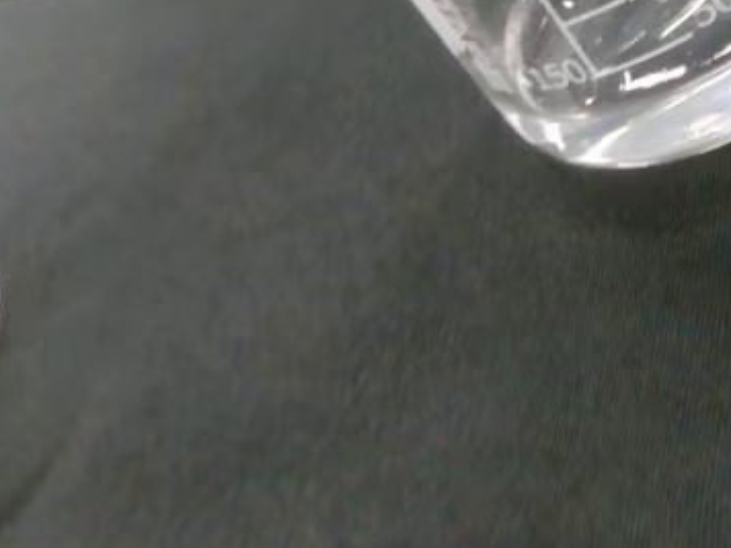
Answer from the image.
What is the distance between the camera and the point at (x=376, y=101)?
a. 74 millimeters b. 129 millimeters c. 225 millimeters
c

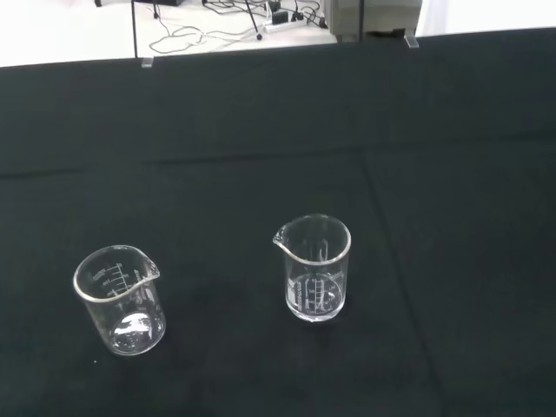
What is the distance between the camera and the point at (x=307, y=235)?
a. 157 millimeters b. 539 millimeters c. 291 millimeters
b

